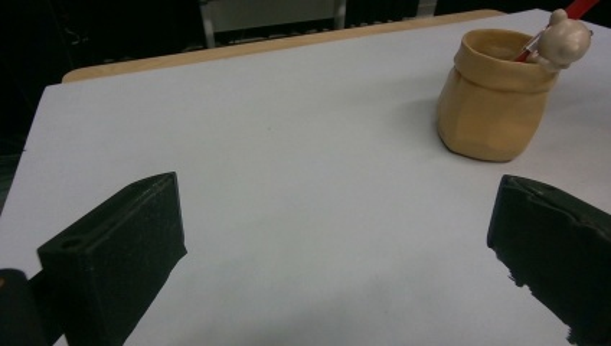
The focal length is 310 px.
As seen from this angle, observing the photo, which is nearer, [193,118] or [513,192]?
[513,192]

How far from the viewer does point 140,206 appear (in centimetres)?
7.0

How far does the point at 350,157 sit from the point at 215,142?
11.7cm

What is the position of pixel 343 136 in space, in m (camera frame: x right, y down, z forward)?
(0.034, -0.033, 0.278)

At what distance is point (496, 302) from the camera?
6.55 inches

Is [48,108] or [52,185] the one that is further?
[48,108]

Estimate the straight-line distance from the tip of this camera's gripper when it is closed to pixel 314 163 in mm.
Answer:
138

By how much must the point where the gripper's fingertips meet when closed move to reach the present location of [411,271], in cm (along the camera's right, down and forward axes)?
(5.1, 4.9, 6.7)

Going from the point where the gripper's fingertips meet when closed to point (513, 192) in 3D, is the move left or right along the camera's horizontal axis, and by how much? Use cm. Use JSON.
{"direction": "right", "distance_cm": 4.2}

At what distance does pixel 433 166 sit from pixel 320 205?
0.10 metres

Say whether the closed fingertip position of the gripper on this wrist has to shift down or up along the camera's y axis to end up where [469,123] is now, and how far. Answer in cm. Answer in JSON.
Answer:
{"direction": "up", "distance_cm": 4.6}

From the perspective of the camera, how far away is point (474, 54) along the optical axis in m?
0.22

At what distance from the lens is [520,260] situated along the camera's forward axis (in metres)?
0.08

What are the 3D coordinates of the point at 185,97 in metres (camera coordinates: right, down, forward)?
(-0.127, -0.080, 0.330)

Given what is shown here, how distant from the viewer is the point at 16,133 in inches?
46.55

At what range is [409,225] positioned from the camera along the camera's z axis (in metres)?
0.20

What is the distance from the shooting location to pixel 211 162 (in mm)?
252

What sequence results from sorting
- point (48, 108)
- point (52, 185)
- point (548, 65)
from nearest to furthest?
1. point (548, 65)
2. point (52, 185)
3. point (48, 108)

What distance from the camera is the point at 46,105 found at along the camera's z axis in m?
0.32

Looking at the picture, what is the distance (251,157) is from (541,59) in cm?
21.4

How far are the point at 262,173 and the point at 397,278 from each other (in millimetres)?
122

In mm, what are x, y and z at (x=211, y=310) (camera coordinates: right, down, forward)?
(-50, 72, 163)

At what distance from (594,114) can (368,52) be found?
0.838 ft

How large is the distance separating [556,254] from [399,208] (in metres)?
0.15

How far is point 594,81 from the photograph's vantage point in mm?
363

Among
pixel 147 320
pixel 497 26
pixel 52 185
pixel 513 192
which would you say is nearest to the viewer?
pixel 513 192

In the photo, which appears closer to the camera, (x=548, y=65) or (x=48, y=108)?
(x=548, y=65)
